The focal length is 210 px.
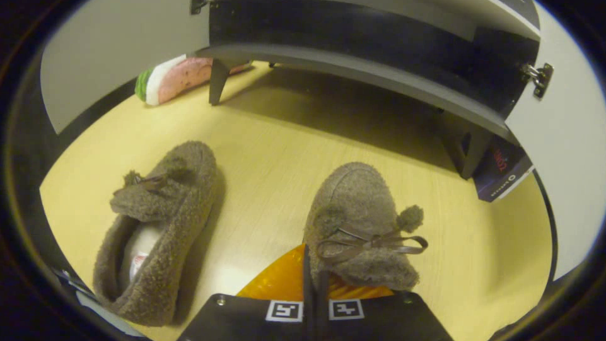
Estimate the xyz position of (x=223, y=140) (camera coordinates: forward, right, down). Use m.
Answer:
(0.267, -0.112, -0.047)

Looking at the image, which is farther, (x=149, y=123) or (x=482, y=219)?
(x=149, y=123)

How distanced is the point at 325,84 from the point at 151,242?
17.18 inches

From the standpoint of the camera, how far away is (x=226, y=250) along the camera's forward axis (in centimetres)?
17.0

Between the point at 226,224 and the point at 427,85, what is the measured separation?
0.987ft

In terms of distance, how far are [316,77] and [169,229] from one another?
447 millimetres

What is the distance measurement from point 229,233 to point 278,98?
27.9 centimetres

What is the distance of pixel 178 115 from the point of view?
0.301m

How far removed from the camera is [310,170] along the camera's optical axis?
0.244 m

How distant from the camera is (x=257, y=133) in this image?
0.281 metres

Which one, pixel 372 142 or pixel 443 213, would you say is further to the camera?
pixel 372 142

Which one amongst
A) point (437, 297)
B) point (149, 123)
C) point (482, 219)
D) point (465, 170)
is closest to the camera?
point (437, 297)

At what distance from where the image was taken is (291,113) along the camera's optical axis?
320 millimetres

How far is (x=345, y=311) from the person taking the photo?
0.203 ft

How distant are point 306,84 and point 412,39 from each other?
0.266 m

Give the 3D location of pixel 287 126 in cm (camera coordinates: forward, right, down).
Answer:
(29.7, -2.3, -7.5)

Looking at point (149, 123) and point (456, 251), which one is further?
point (149, 123)

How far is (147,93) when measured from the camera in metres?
0.275

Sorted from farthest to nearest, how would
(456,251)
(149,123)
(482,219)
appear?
1. (149,123)
2. (482,219)
3. (456,251)

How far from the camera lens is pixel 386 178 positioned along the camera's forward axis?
0.243 metres

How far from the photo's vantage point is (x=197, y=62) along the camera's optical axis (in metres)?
0.311

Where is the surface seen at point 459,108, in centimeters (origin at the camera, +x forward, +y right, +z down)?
(18.2, 19.0, -8.4)

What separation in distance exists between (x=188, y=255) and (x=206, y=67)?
392 mm
